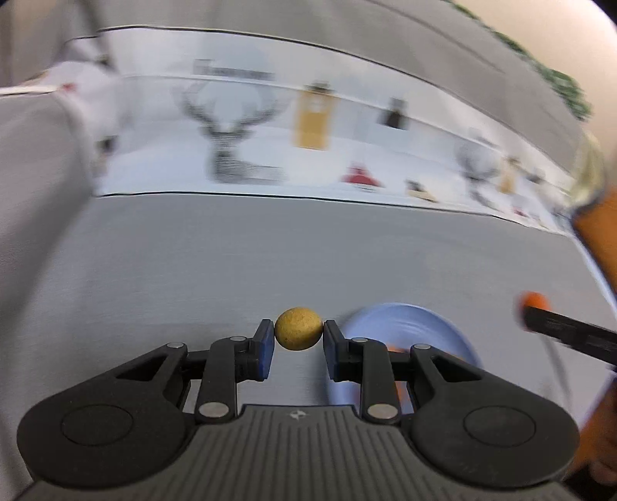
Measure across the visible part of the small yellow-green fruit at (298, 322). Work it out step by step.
Actual size: about 2.3 cm
Edge pixels: (298, 307), (298, 350)
Size in the image = 350 - 307 = 43 px
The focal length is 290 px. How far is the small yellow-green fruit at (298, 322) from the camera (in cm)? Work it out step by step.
Distance from the camera = focal length * actual size / size in the image = 290 * 2.3 / 43 = 15.5 cm
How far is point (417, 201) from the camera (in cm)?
52.8
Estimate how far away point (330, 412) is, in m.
0.060
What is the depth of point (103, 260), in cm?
27.5
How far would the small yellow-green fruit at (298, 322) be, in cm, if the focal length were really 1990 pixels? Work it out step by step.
Distance from the camera = focal length * actual size / size in the image = 1990 * 2.3 / 43 = 106.4 cm
